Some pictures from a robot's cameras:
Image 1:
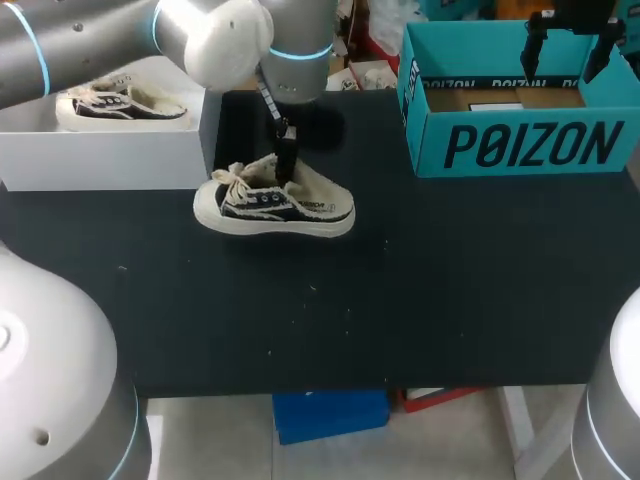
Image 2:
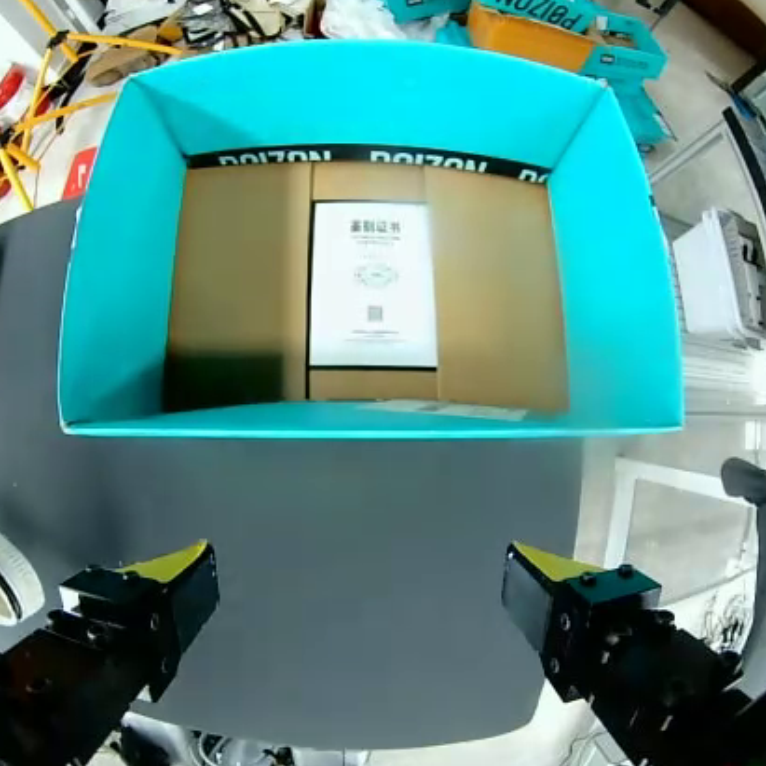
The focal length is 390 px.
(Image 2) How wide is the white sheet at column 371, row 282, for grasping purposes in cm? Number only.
11.3
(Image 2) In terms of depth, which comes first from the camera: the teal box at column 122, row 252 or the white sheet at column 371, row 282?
teal box
